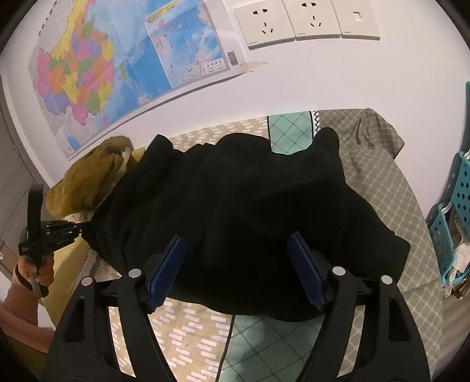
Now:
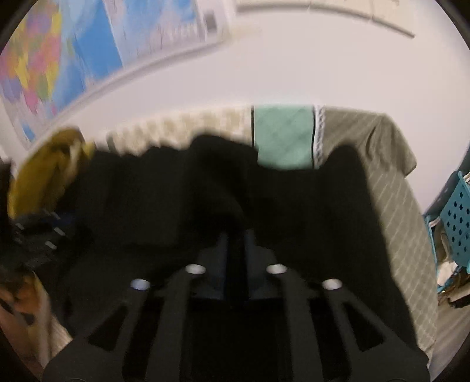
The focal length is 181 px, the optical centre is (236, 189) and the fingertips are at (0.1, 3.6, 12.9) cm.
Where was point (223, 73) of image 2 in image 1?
[245, 94]
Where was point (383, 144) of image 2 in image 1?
[371, 132]
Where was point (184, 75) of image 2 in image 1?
[218, 97]
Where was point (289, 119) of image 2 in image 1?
[293, 122]
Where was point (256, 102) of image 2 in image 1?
[270, 114]
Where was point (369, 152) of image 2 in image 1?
[358, 139]
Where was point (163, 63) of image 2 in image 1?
[202, 88]
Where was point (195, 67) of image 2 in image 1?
[226, 91]
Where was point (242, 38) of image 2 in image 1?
[255, 68]
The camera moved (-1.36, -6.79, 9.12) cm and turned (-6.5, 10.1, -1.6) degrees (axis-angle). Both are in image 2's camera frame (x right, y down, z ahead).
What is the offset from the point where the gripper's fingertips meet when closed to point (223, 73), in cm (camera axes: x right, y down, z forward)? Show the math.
Match in image 1: (245, 94)
Lens distortion: too large to triangulate
Depth by eye ≈ 20.6 cm
Right of the camera ≈ -1.7 cm
Down from the camera ≈ -15.7 cm
From the fingertips = (right, down, depth) - fingertips = (-1.7, -15.7, 20.6) - (0.1, 3.6, 12.9) = (-1.8, -19.3, 7.7) cm
Between the fingers? no
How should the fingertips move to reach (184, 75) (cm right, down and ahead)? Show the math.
Match in image 1: (218, 97)
Lens distortion: too large to triangulate
Depth by eye ≈ 21.2 cm
Right of the camera ≈ -7.3 cm
Down from the camera ≈ -16.2 cm
From the fingertips = (right, down, depth) - fingertips = (-7.3, -16.2, 21.2) - (0.1, 3.6, 12.9) = (-7.4, -19.8, 8.3) cm
Between the fingers? no
